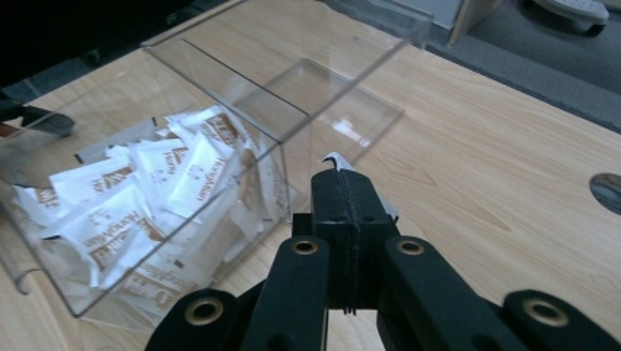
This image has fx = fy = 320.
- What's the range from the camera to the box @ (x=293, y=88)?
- 15.1 inches
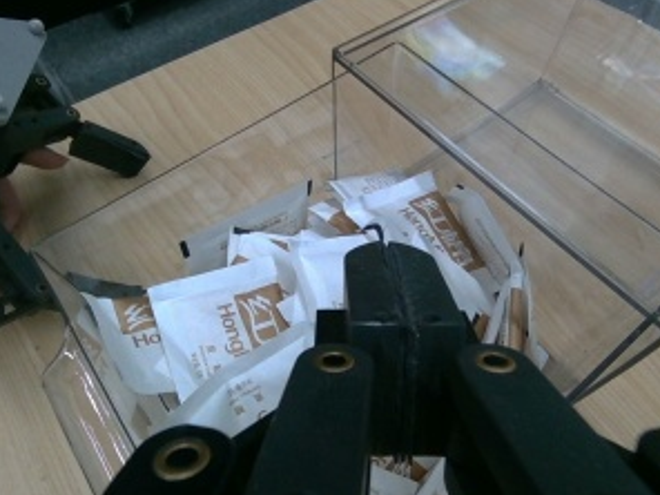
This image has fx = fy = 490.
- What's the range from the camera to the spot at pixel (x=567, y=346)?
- 9.2 inches
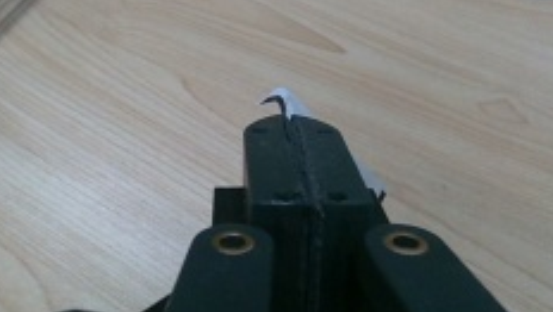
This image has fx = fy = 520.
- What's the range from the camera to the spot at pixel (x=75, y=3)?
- 9.6 inches
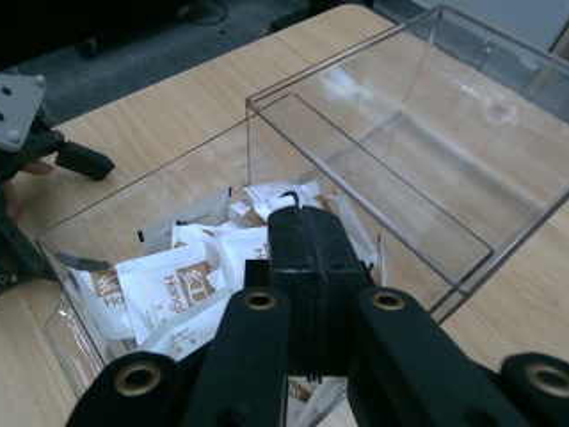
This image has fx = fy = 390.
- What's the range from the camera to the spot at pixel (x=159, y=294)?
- 7.9 inches
